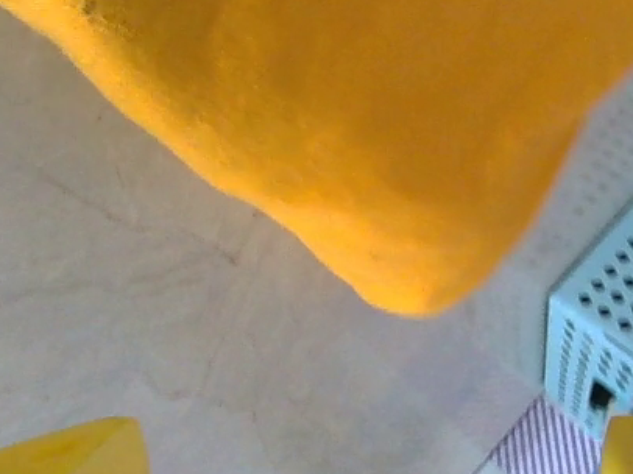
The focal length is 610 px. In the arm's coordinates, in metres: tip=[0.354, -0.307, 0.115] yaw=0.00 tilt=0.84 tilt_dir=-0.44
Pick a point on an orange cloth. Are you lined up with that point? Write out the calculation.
Orange cloth: pixel (371, 36)
Where the gripper would land, going straight down: (81, 176)
Gap right in the image ≈ 0.059 m
Gap up in the image ≈ 0.024 m
Image right, in the arm's axes = (cos(yaw), sin(yaw)) = (cos(0.00), sin(0.00)) = (1.000, 0.000)
Image up, in the arm's axes = (-sin(yaw), cos(yaw)) = (0.000, 1.000)
Move = gap right * image right + gap up * image up = 0.059 * (1.000, 0.000) + 0.024 * (0.000, 1.000) = (0.059, 0.024) m
New position = tip + move = (0.354, -0.307) + (0.059, 0.024) = (0.413, -0.283) m
Distance to move = sqrt(0.059^2 + 0.024^2) = 0.064 m
Lined up (within 0.02 m)? 0.064 >= 0.02, so no
